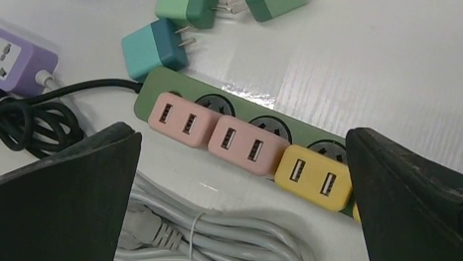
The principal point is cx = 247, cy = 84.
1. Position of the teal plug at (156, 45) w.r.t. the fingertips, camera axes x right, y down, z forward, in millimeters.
(-72, -50, 168)
